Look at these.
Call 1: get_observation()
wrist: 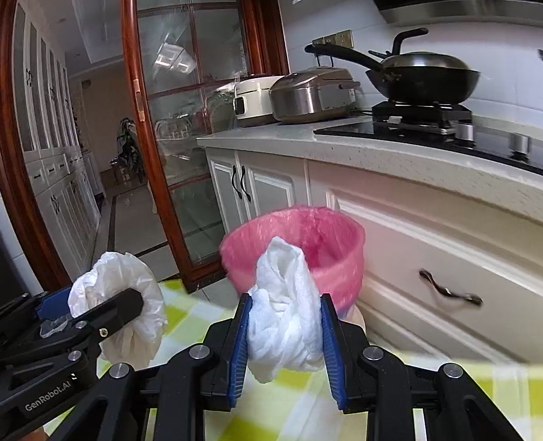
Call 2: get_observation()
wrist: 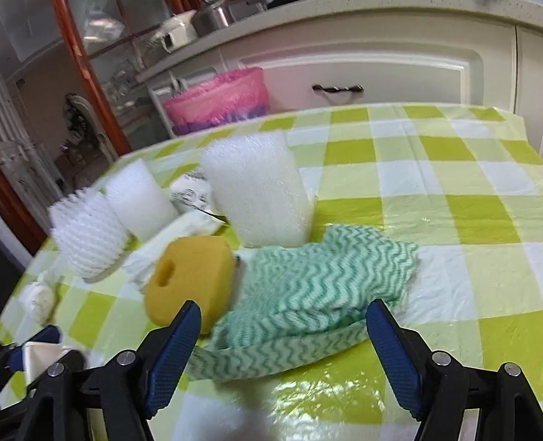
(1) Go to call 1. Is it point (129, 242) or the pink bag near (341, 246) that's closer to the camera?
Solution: The pink bag near (341, 246)
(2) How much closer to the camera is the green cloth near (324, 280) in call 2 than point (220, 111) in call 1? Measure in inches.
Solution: 50.1in
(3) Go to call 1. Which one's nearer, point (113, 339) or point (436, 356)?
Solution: Point (113, 339)
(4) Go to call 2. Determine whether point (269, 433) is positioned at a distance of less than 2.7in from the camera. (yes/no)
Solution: No
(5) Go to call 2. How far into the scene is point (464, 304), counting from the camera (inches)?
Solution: 4.8in
